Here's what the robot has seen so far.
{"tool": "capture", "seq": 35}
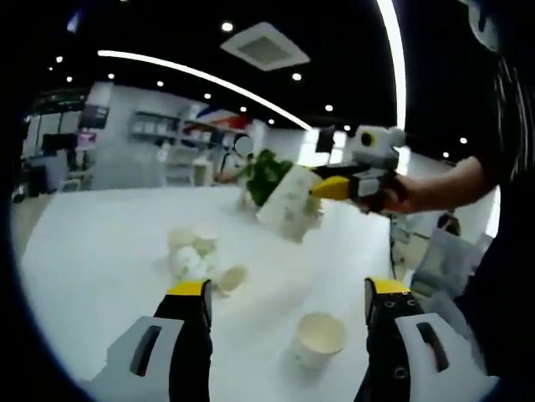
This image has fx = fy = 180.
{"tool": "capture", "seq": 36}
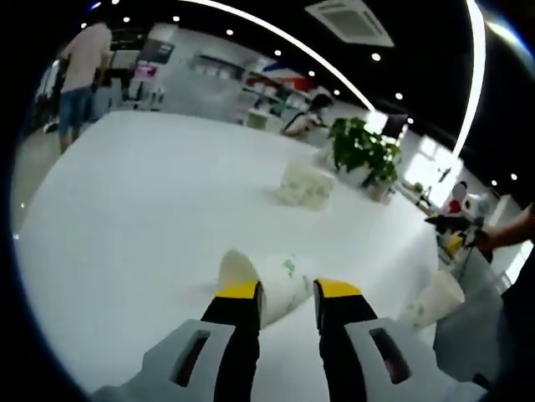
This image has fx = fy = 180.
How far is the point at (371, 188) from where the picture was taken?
Roughly 76.8 cm.
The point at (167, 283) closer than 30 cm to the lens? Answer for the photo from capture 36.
Yes.
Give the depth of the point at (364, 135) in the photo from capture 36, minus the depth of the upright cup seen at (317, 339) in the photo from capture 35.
46.6 cm.
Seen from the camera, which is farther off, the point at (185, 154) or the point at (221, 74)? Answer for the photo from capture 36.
The point at (221, 74).
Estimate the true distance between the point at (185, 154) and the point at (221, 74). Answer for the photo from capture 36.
Roughly 478.5 cm.
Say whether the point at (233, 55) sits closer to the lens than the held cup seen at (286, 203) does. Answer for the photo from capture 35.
No.
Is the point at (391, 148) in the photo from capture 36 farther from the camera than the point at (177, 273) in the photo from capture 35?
Yes.
